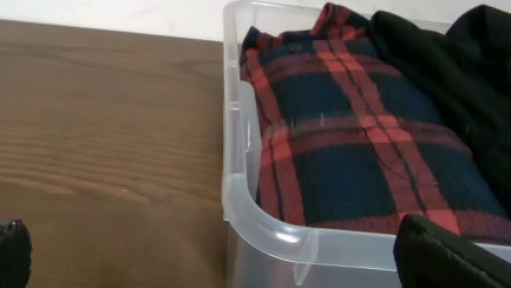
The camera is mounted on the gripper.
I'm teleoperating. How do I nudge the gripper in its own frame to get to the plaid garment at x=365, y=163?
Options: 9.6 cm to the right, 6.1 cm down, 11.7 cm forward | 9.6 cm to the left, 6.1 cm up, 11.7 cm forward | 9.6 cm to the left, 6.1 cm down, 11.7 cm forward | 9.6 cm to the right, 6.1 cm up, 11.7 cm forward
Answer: 9.6 cm to the right, 6.1 cm down, 11.7 cm forward
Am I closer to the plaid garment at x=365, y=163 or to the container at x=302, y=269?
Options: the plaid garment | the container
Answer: the container
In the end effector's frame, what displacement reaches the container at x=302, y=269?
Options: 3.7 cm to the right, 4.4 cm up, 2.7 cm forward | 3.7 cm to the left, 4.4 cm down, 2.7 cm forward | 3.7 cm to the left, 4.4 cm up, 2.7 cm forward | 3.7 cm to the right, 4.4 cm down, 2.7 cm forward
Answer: 3.7 cm to the right, 4.4 cm down, 2.7 cm forward
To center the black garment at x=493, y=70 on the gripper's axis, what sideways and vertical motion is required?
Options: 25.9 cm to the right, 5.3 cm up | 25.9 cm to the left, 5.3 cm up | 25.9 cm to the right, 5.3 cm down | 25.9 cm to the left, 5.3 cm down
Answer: 25.9 cm to the right, 5.3 cm down
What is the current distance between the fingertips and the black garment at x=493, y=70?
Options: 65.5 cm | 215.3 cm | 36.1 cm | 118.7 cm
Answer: 36.1 cm
